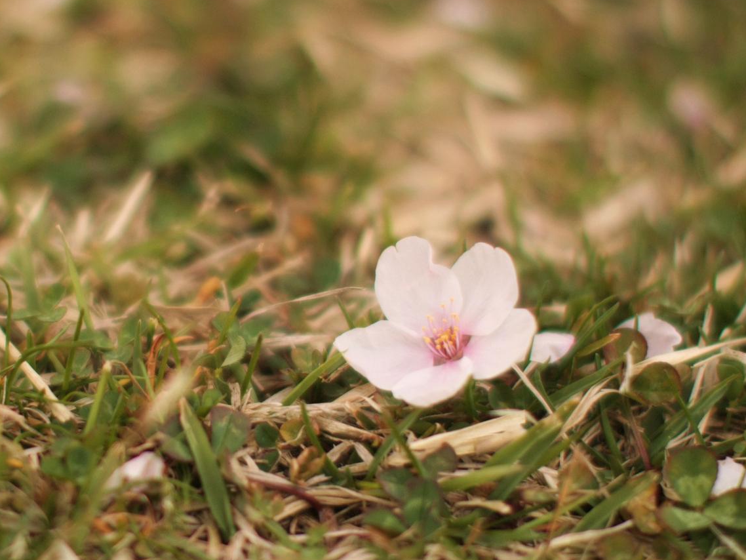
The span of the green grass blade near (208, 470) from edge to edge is 0.003 m.
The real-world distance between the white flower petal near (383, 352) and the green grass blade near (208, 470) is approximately 0.035 m.
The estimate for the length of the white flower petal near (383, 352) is 0.016 m.
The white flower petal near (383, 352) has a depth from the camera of 0.188 m.
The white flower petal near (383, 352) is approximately 0.011 m in width.
